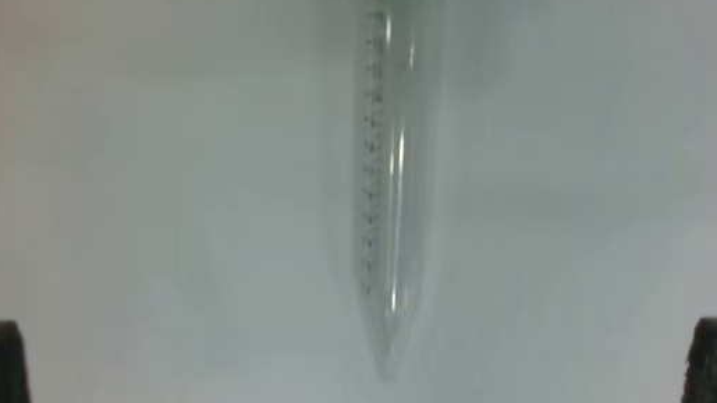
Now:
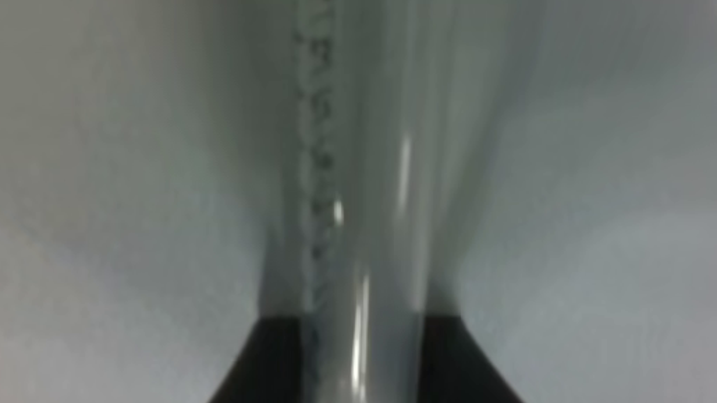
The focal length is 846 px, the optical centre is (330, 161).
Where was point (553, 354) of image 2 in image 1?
[490, 259]
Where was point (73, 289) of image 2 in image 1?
[220, 214]
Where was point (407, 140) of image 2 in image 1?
[398, 120]
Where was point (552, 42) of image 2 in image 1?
[471, 71]
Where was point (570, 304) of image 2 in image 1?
[496, 225]
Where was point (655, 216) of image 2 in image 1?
[537, 169]
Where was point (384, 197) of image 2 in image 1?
[387, 152]
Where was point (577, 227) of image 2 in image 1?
[495, 176]
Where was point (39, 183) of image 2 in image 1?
[208, 150]
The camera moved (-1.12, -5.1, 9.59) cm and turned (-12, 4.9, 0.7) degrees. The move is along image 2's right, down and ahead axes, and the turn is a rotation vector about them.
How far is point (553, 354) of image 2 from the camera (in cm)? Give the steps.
In image 1: (490, 259)
Lens distortion: small
With the camera's turn undone = (490, 259) rotated by (12, -4.9, -0.7) degrees = (416, 79)
Shift in y = 79 − 354 = -275 px
Pixels from centre = 79 − 161 = -82 px
Depth = (focal length × move down − pixels from centre × move ahead) / shift = (846 × (-5.1) − (-82) × 9.59) / (-275) = (-4314.6 − (-786.38)) / (-275) = -3528.22 / (-275) = 12.8 cm
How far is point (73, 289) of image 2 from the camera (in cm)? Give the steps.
In image 1: (220, 214)
Lens distortion: small
With the camera's turn undone = (220, 214) rotated by (12, -4.9, -0.7) degrees = (143, 37)
Shift in y = 37 − 289 = -252 px
Pixels from centre = 37 − 161 = -124 px
Depth = (focal length × move down − pixels from centre × move ahead) / shift = (846 × (-5.1) − (-124) × 9.59) / (-252) = (-4314.6 − (-1189.16)) / (-252) = -3125.44 / (-252) = 12.4 cm
